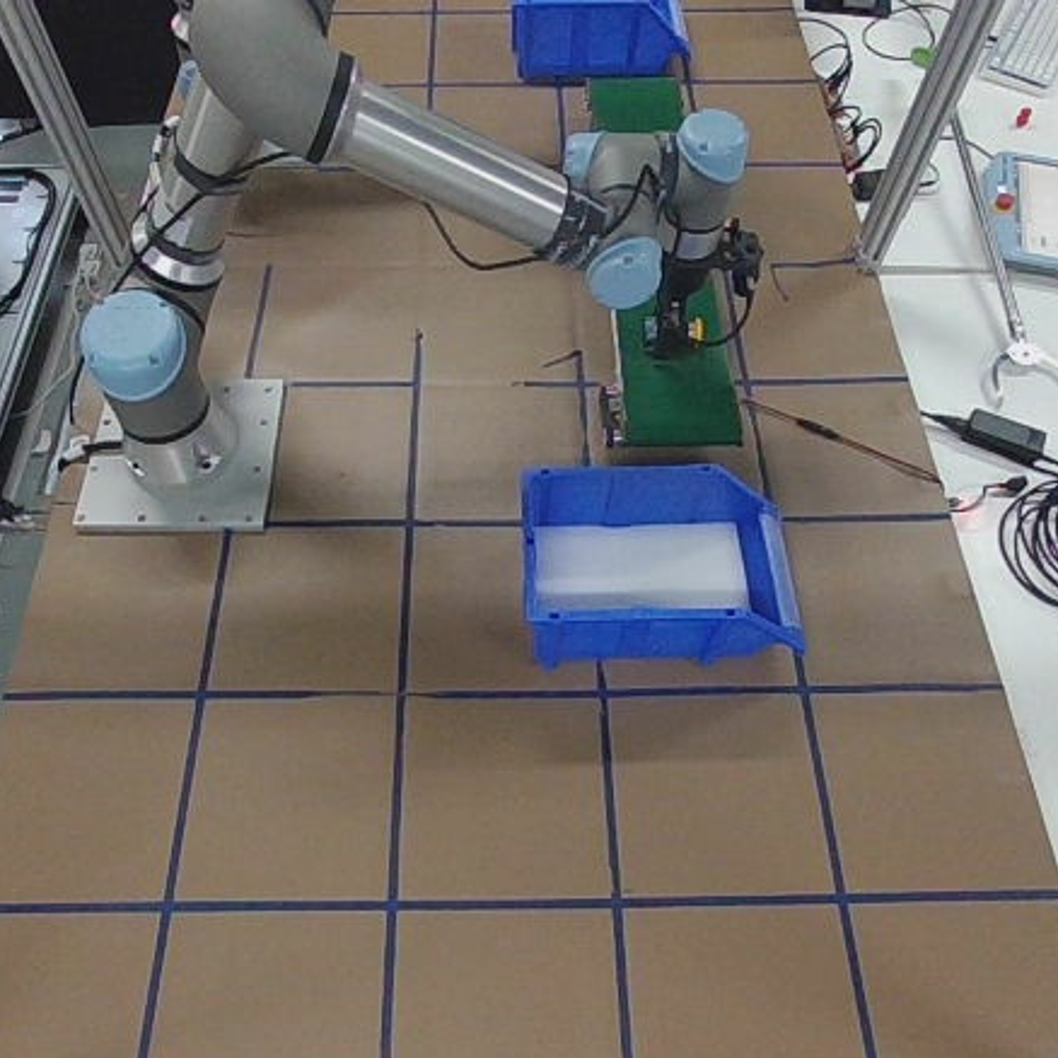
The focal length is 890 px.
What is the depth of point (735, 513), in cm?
112.3
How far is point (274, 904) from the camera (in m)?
0.950
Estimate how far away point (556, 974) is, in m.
0.911
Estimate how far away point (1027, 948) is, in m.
0.916
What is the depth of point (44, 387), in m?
2.354
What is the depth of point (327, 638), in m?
1.099
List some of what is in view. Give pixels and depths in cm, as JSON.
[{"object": "white foam pad right bin", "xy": [580, 566], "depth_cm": 111.4}, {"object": "red black wire pair", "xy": [822, 433], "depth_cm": 124.4}, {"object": "black power adapter", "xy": [993, 428], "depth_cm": 132.7}, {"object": "aluminium frame post", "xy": [960, 49], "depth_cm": 109.9}, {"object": "coiled black cable", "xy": [1032, 535], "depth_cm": 124.4}]
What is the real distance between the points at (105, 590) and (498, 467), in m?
0.536
